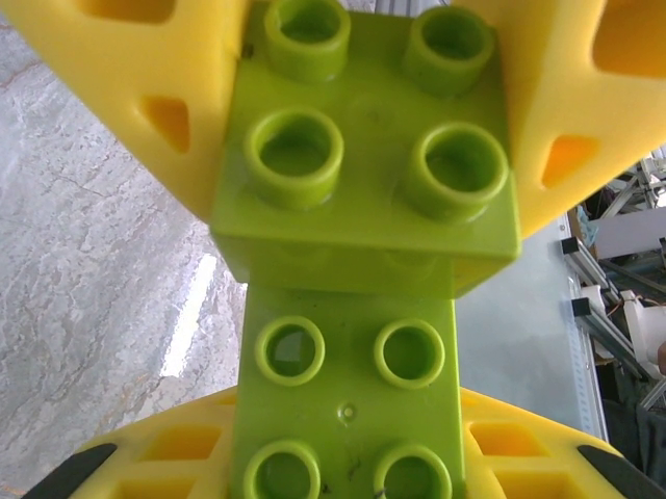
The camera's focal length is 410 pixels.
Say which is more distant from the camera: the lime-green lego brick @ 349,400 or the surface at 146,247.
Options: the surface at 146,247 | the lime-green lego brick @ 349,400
the surface at 146,247

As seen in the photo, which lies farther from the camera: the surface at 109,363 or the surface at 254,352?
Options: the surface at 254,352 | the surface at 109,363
the surface at 109,363

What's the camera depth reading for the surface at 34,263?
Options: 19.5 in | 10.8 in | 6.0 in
6.0 in

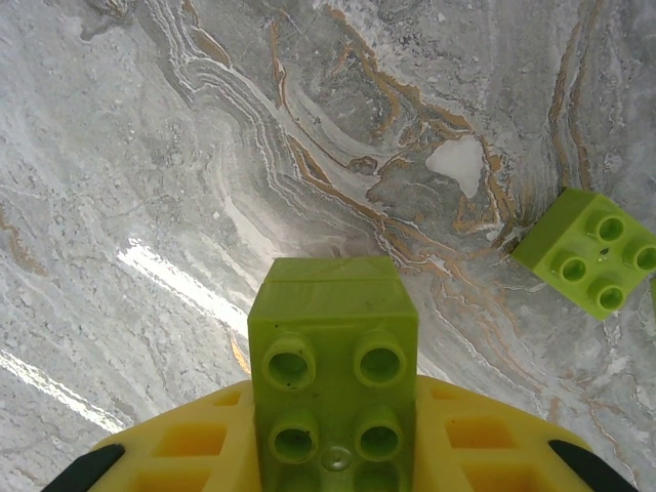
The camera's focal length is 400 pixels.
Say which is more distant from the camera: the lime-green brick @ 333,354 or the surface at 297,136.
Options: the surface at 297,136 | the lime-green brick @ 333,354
the surface at 297,136

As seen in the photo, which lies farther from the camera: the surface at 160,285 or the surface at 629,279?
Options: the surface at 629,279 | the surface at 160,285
the surface at 160,285

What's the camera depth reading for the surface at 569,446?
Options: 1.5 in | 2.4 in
2.4 in

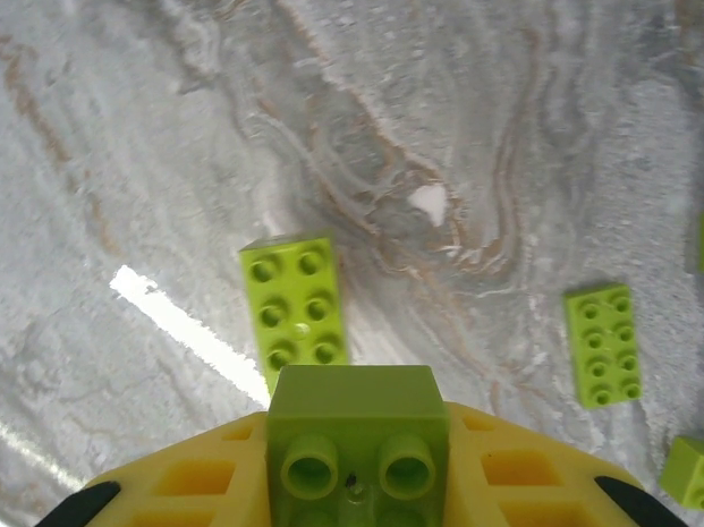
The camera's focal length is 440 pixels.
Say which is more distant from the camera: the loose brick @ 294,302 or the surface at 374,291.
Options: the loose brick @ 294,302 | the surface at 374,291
the surface at 374,291

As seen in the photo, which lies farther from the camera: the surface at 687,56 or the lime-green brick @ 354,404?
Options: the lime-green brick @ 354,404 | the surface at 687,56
the surface at 687,56

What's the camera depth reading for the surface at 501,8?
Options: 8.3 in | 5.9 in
8.3 in

